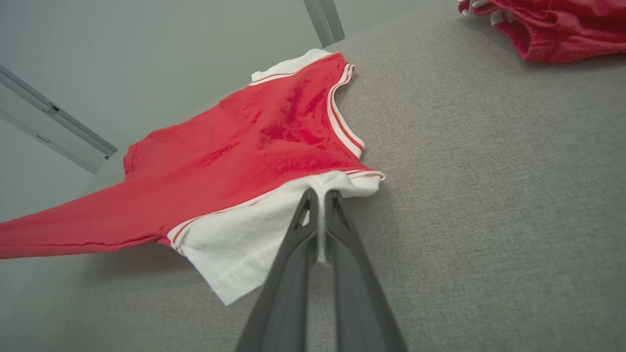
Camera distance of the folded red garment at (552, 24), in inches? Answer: 6.6
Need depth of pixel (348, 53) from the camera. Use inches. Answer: 13.8
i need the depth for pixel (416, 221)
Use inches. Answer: 6.9
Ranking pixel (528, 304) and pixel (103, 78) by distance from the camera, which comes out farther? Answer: pixel (103, 78)
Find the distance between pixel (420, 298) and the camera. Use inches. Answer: 6.0
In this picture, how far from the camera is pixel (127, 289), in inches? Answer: 10.4
